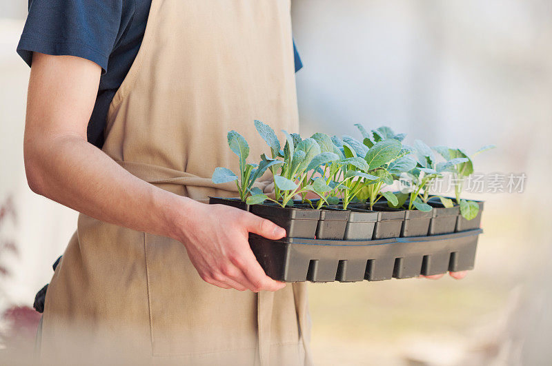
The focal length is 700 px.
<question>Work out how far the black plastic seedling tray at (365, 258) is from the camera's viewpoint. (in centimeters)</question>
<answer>Roughly 100.2 centimeters.</answer>
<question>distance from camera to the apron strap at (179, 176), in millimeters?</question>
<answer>Roughly 1088 millimeters.</answer>
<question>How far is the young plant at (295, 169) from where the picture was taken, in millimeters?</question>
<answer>Roughly 976 millimeters.</answer>
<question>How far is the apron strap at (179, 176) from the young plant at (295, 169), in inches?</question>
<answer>Roughly 8.3 inches.</answer>
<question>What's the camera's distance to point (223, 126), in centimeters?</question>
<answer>Roughly 110.7 centimeters.</answer>
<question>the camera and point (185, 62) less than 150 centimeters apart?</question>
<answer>Yes.</answer>
